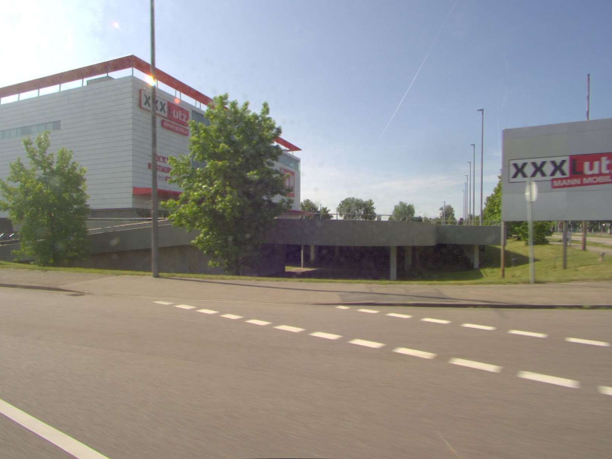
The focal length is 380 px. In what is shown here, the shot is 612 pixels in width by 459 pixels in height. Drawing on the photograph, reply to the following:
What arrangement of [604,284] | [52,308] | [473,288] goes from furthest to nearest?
[604,284], [473,288], [52,308]

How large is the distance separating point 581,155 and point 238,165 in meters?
15.0

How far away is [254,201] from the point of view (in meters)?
17.4

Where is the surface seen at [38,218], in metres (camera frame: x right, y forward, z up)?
(-15.61, 21.11, 0.61)

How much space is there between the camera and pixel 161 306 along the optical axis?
8.07 metres

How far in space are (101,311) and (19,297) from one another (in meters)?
3.41

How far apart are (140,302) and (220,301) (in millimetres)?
1876

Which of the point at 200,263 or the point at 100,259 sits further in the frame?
the point at 100,259

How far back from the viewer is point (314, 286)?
1075cm

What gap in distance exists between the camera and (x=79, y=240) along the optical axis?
76.1 feet

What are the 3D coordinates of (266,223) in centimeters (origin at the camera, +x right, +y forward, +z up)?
(-195, 1807, 27)

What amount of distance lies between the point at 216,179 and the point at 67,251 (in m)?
12.3

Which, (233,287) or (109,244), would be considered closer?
(233,287)

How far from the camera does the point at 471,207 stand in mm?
72894

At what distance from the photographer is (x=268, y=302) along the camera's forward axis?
8.66 meters

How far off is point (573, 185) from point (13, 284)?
72.5ft

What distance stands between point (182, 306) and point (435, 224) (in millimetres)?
20067

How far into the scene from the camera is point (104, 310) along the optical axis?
765 cm

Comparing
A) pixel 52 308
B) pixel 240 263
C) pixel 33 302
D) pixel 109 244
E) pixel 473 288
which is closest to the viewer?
pixel 52 308

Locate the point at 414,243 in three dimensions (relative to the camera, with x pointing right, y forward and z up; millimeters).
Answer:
(5809, 20634, -712)

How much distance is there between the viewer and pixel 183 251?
22817 millimetres

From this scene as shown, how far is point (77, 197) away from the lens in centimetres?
2348
